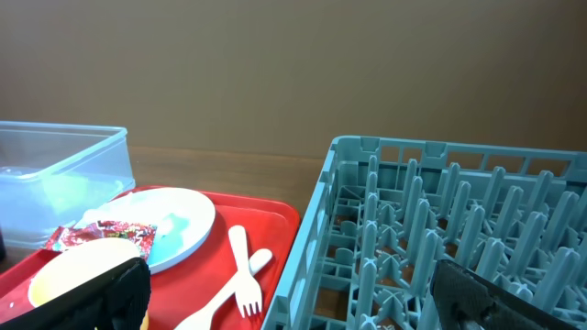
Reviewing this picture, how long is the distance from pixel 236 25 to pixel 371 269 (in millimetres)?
503

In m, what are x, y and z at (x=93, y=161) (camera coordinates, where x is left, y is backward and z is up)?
(0.287, -0.428, 0.004)

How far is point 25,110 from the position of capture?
73.9 cm

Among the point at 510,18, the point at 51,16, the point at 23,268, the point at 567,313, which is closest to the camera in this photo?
the point at 567,313

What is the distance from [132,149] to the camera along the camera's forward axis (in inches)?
27.29

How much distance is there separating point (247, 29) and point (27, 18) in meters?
0.488

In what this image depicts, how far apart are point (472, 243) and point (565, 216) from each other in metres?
0.128

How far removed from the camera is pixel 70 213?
40.9 cm

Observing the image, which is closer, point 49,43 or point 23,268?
point 23,268

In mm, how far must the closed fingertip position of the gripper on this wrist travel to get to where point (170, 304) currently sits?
269

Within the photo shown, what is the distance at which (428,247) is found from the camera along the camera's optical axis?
0.898 feet

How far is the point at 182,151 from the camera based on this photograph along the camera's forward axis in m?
0.683

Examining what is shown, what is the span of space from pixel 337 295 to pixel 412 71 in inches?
16.35

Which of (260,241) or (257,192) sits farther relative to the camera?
(257,192)

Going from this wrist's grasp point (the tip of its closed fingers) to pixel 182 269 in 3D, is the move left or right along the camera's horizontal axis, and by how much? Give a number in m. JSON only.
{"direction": "left", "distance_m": 0.127}

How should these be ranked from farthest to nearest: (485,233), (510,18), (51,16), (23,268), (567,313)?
1. (51,16)
2. (510,18)
3. (485,233)
4. (23,268)
5. (567,313)

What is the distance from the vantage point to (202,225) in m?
0.409

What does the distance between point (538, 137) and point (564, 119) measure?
1.77 inches

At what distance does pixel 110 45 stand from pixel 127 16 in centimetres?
7.7

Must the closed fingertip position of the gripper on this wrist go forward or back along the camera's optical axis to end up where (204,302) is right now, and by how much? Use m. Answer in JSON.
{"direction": "forward", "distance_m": 0.213}

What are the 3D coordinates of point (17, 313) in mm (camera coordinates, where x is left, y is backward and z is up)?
(276, -299, -150)

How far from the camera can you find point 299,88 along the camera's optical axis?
0.587 meters

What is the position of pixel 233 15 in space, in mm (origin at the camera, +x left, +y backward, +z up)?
(107, -551, 278)

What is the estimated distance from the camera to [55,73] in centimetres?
67.6

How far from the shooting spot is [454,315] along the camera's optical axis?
83 mm

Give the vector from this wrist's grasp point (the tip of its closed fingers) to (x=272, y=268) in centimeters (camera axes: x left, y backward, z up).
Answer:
(2.1, -25.2, -8.6)
